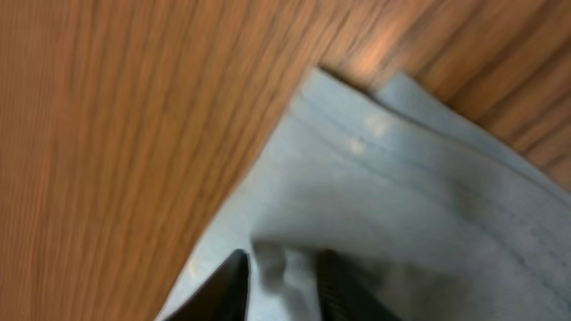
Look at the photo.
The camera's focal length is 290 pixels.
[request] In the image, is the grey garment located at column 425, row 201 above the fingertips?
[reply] yes
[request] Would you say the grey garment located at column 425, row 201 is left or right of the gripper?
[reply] right
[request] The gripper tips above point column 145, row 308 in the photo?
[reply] yes
